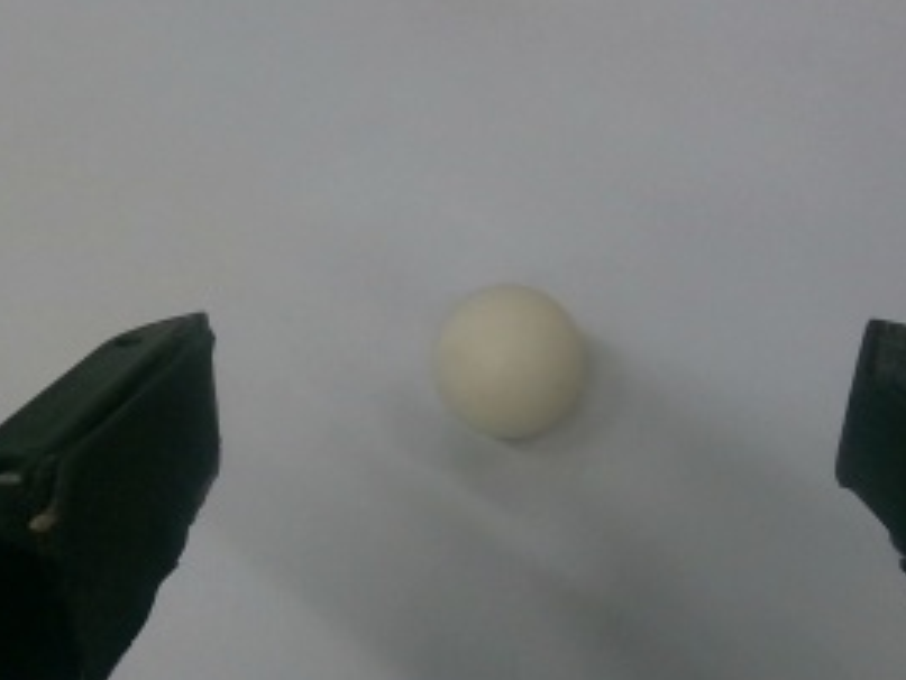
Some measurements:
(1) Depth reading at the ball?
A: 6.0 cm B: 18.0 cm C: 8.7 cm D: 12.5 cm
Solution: B
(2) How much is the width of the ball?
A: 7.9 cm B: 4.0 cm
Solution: B
